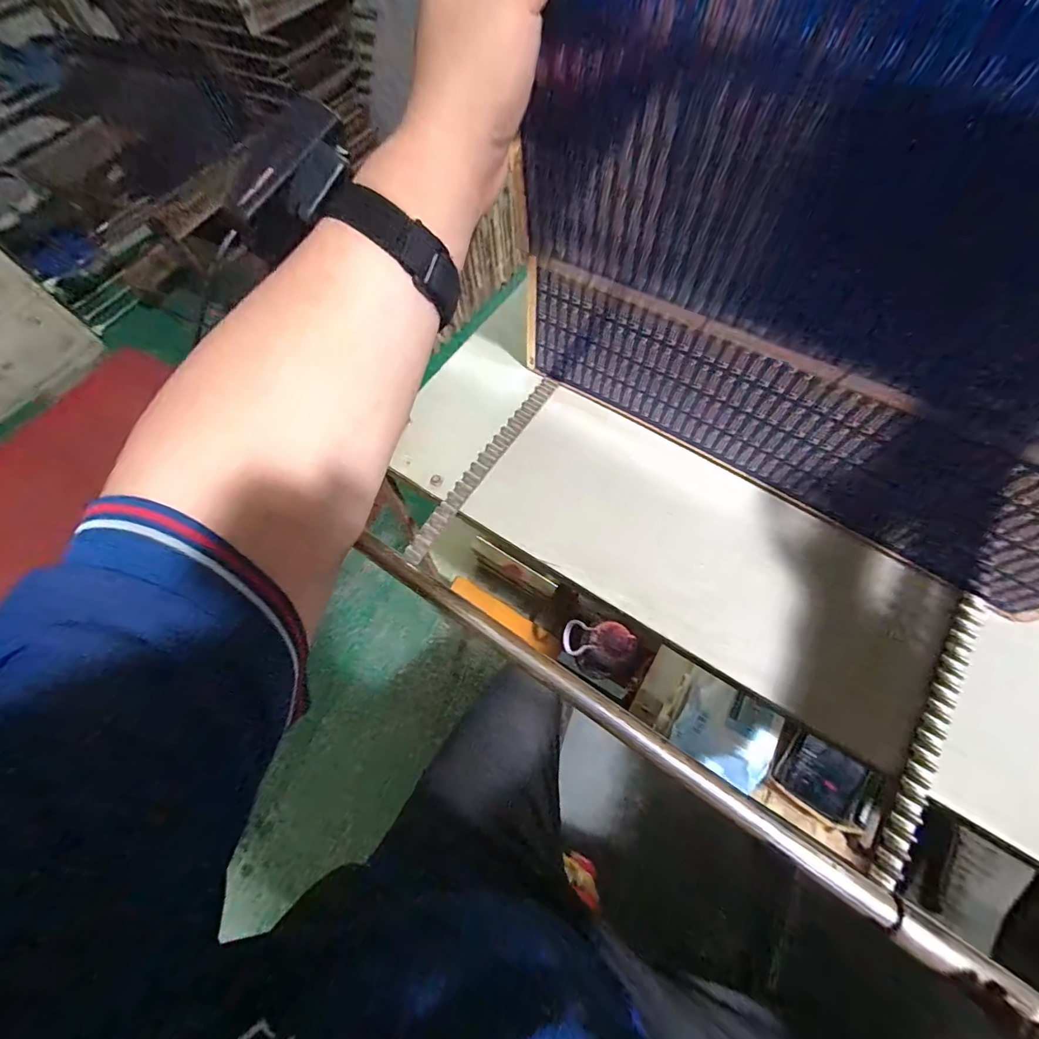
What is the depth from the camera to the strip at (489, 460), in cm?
46.4
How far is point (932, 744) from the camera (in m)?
0.343
